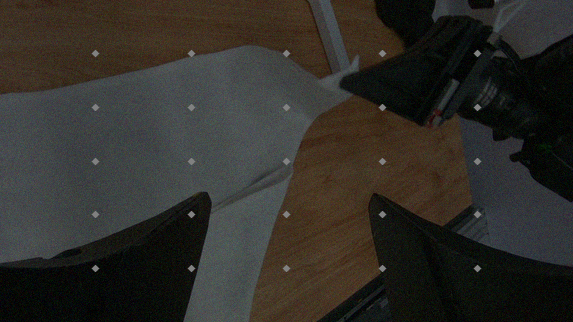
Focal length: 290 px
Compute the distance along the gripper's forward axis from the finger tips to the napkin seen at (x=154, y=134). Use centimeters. Estimated 14.8 cm.
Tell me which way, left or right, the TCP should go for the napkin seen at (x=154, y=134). Left, no doubt.
